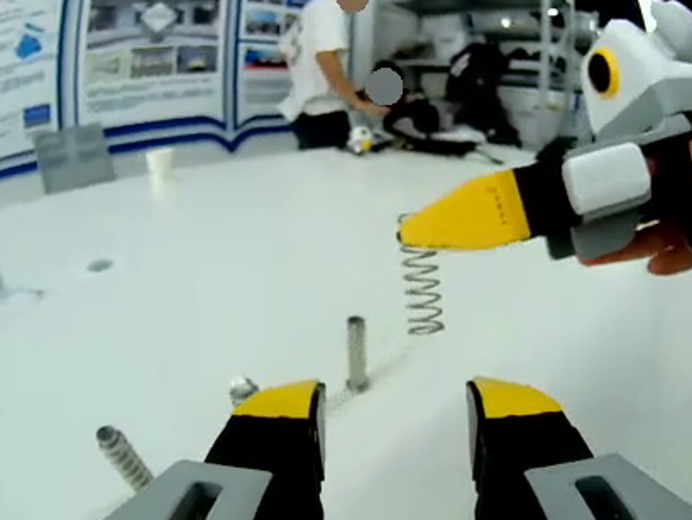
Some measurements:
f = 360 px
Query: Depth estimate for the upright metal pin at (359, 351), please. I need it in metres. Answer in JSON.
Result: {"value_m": 0.227}
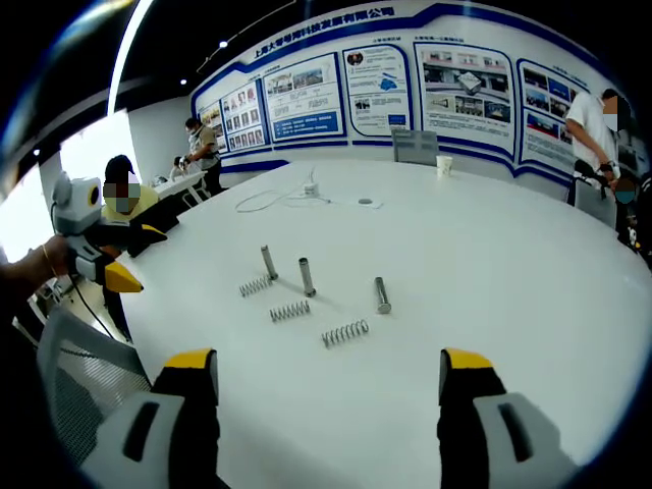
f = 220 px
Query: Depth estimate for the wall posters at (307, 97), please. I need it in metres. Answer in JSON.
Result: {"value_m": 2.093}
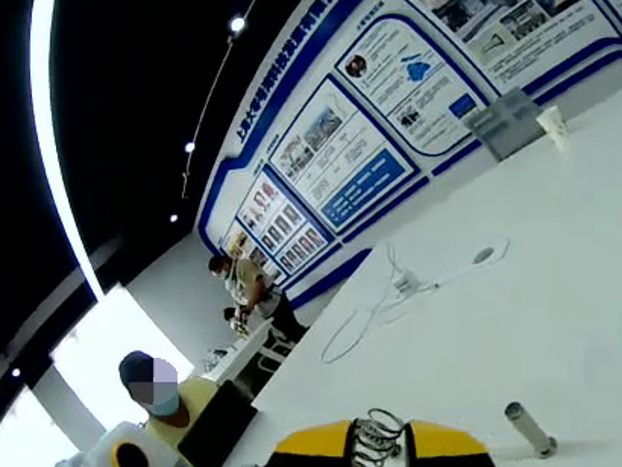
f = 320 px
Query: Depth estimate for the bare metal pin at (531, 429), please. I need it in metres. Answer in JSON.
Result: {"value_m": 0.127}
